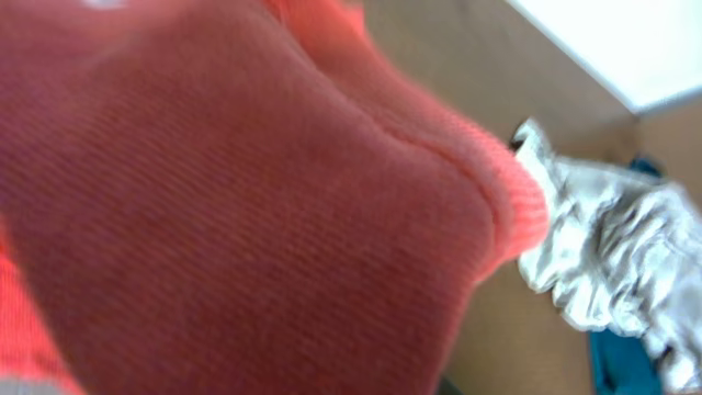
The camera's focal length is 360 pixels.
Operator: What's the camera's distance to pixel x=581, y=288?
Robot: 0.353 m
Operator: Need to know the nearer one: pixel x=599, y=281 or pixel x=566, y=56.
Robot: Pixel x=599, y=281
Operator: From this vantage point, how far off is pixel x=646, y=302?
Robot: 0.346 m
